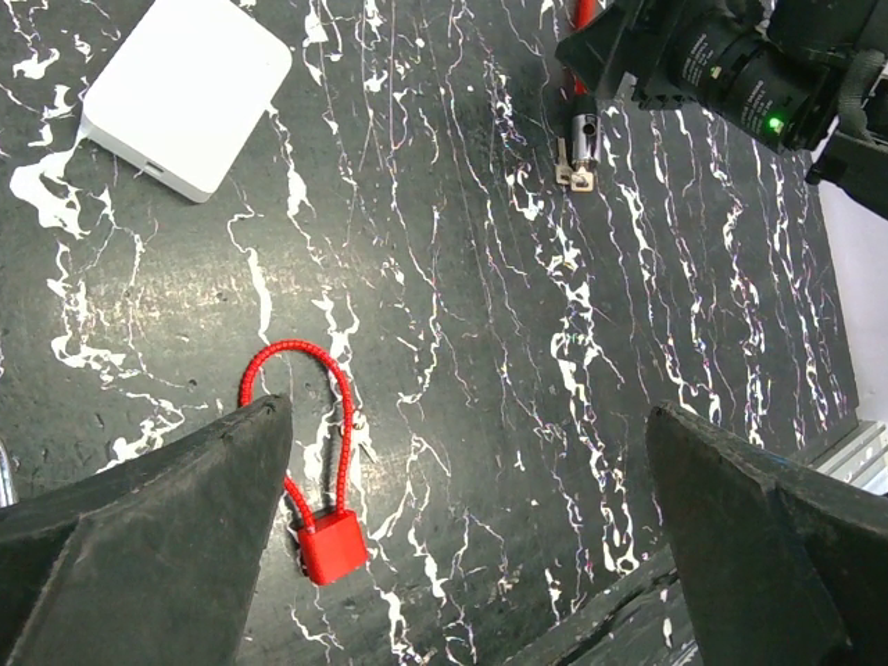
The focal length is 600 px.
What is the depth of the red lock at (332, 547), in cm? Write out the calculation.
Actual span ~ 3.4 cm
Opposite edges: (303, 558), (362, 536)
Span in pixels = sqrt((362 - 303)**2 + (558 - 536)**2) = 63 px
Depth = focal length * actual span / span in pixels = 600 * 3.4 / 63 = 32.4 cm
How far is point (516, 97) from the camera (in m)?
0.479
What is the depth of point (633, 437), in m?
0.528
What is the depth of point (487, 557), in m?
0.425
